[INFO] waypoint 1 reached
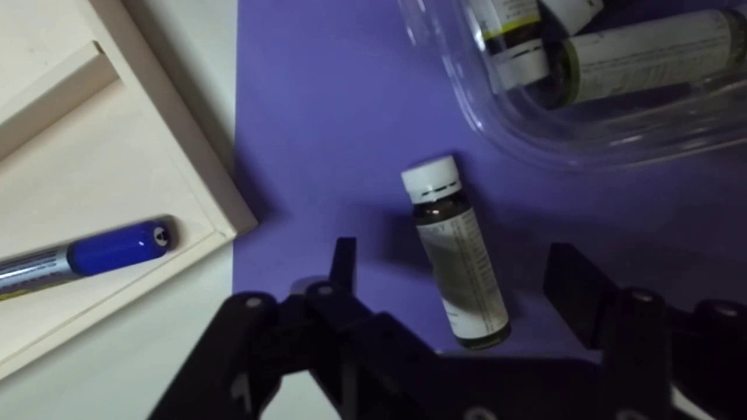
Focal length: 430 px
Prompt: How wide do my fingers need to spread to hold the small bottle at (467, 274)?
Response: About 2 cm

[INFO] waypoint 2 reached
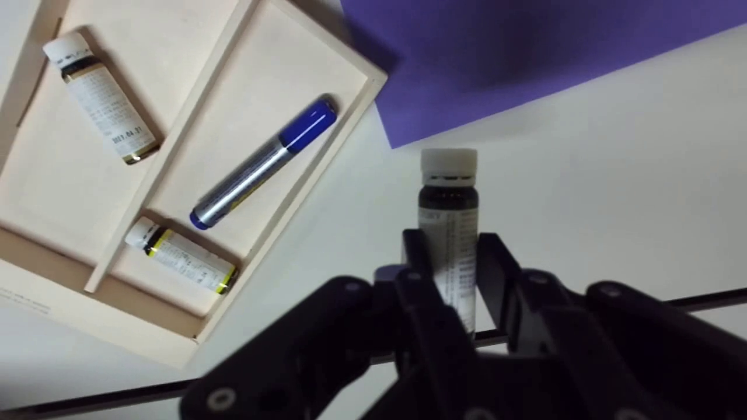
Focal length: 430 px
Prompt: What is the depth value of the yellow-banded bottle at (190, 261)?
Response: About 31 cm

